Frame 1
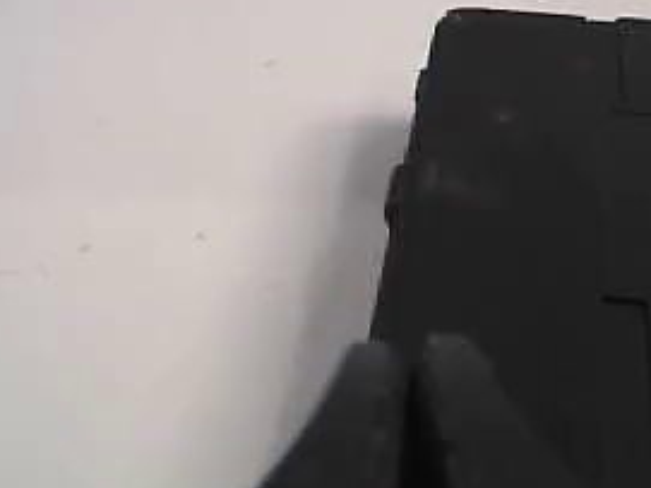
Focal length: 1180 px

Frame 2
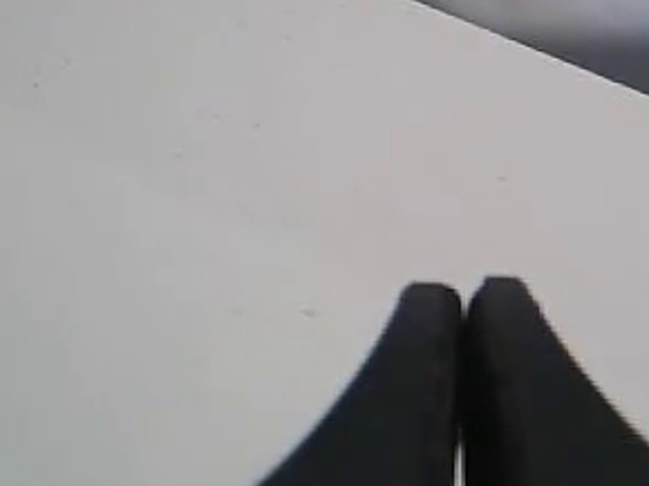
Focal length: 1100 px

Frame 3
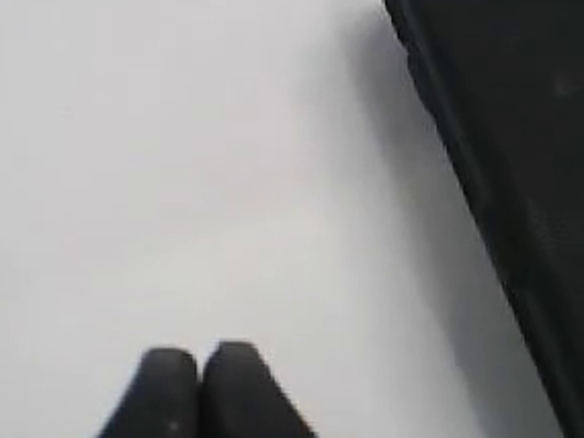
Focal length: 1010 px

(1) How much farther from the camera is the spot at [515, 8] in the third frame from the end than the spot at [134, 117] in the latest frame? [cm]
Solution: 16.8cm
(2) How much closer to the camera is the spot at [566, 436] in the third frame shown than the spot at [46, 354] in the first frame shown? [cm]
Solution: 9.3cm
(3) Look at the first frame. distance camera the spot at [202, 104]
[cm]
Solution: 51.5cm
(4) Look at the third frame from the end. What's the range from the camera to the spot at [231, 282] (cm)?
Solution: 42.1cm
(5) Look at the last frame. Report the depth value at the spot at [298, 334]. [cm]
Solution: 36.4cm
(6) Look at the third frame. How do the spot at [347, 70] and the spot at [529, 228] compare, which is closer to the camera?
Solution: The spot at [529, 228]
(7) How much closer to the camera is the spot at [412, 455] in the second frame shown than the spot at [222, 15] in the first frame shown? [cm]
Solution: 50.1cm
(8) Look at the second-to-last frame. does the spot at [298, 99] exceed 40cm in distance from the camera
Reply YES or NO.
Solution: YES
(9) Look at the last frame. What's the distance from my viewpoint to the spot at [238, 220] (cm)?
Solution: 38.7cm
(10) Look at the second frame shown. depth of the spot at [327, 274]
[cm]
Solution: 50.0cm
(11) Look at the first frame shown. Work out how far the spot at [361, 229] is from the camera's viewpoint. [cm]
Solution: 44.2cm
